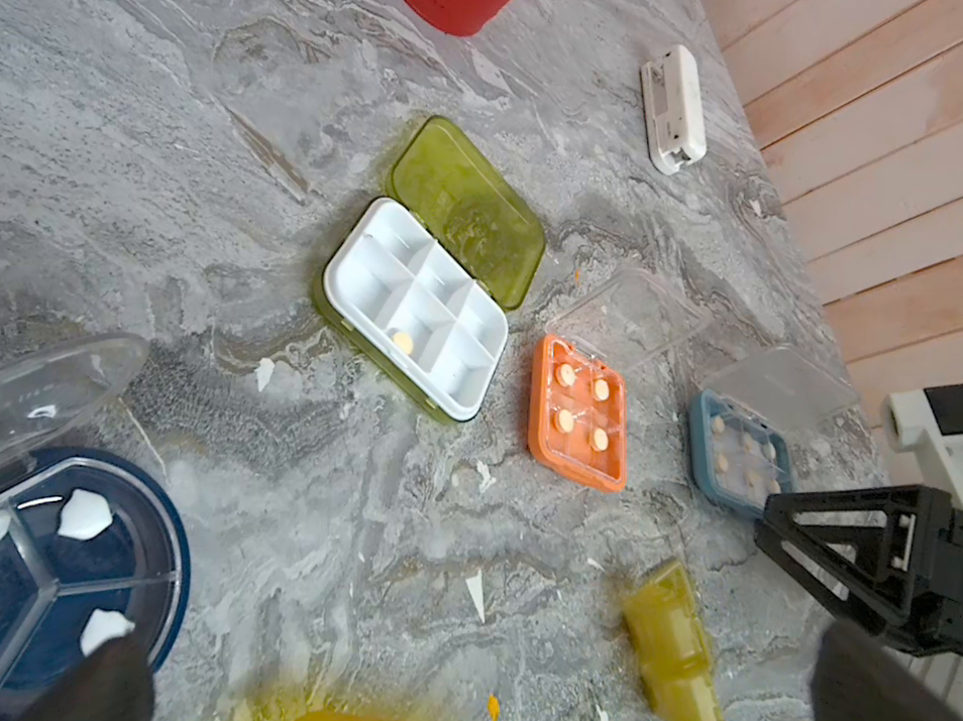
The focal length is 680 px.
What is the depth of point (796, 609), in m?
0.47
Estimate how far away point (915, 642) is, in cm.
34.3
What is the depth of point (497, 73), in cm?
44.2
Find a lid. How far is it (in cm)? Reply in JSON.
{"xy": [445, 179], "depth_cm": 37.2}
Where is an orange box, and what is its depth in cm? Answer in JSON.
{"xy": [566, 449], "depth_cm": 34.8}
